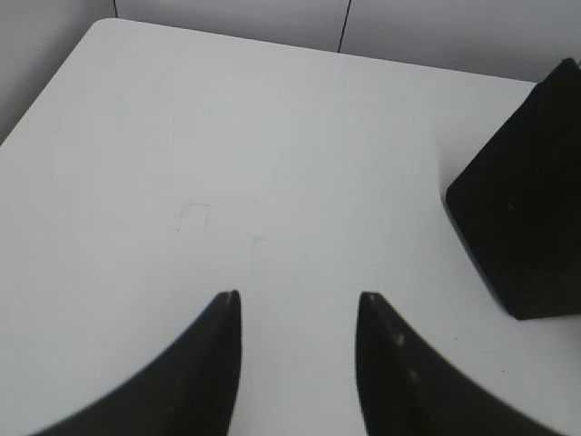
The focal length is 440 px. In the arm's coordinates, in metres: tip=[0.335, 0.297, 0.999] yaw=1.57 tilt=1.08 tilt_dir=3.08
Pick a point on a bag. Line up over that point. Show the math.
Bag: at (526, 209)
Spot straight below the gripper: below the picture
Offset right in the picture ≈ 0.216 m
Offset up in the picture ≈ 0.198 m
Picture right, in the arm's axes = (cos(yaw), sin(yaw)) = (cos(1.57), sin(1.57)) = (0.001, 1.000)
Picture up, in the arm's axes = (-sin(yaw), cos(yaw)) = (-1.000, 0.001)
Move = offset right · picture right + offset up · picture up = 0.216 · (0.001, 1.000) + 0.198 · (-1.000, 0.001) = (-0.198, 0.216) m
New position = tip + move = (0.335, 0.297) + (-0.198, 0.216) = (0.137, 0.513) m
Length of the move = √((-0.198)² + 0.216²) = 0.293 m
Lined up before moving (within 0.02 m)? 0.293 ≥ 0.02, so no
